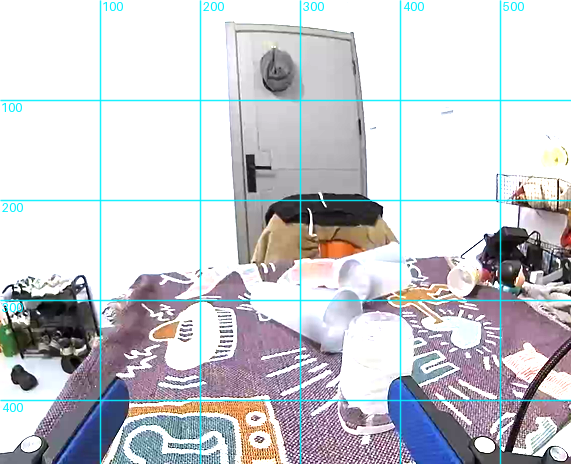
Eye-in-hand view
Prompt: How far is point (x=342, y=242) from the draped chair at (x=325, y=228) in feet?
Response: around 0.3 feet

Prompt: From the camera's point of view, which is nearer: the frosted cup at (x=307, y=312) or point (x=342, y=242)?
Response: the frosted cup at (x=307, y=312)

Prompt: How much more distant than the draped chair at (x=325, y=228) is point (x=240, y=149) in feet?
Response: around 1.8 feet

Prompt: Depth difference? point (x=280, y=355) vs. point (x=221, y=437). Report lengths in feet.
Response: around 0.5 feet

